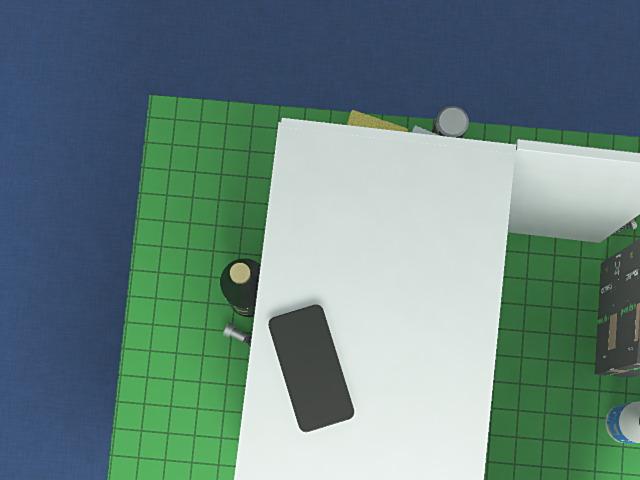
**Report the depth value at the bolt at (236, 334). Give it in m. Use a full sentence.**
The bolt at (236, 334) sits 2.27 metres from the camera.

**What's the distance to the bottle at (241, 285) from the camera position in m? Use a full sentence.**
The camera is separated from the bottle at (241, 285) by 2.03 metres.

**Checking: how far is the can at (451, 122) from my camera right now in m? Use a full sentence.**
The can at (451, 122) lies at roughly 2.21 metres from the camera.

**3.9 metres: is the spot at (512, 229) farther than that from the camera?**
no

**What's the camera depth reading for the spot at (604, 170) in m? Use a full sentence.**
The image puts the spot at (604, 170) at a depth of 1.77 metres.

